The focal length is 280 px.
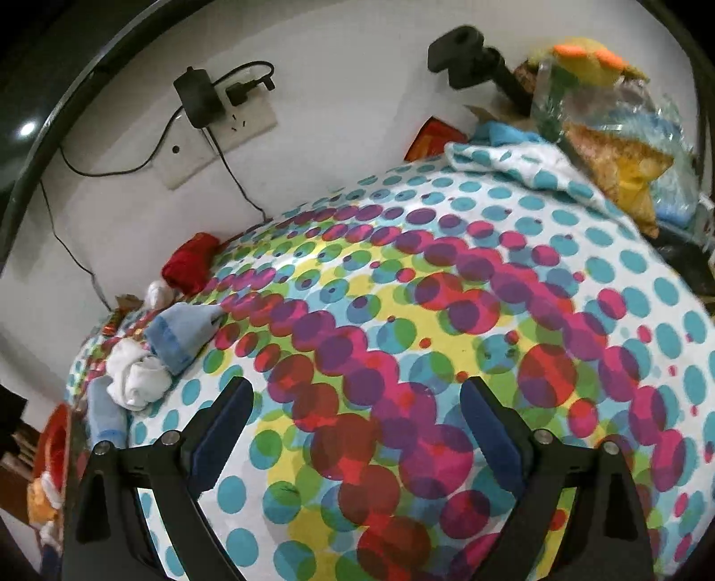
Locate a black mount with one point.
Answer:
[464,53]

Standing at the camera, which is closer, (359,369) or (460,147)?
(359,369)

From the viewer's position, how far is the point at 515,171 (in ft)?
0.668

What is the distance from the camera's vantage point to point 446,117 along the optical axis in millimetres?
293

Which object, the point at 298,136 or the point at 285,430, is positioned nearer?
the point at 285,430

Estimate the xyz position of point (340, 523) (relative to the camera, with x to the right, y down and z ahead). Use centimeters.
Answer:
(-0.7, 10.1, 9.7)

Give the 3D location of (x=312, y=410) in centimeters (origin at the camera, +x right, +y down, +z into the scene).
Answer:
(-2.4, 6.0, 14.5)

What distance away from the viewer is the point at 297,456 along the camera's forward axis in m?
0.129

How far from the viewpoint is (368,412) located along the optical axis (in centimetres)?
13.4

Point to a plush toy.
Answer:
[585, 65]

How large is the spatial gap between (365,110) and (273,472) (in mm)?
368

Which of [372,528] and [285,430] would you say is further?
[285,430]

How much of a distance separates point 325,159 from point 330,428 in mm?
310

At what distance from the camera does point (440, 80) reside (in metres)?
0.255

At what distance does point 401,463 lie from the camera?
11.0cm

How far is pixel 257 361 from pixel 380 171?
11.18 inches

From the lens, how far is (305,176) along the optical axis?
0.327 meters

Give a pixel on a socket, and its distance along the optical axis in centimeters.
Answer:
(223, 130), 25.6 centimeters

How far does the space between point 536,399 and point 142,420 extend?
307 millimetres

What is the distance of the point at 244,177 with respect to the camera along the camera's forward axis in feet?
1.017
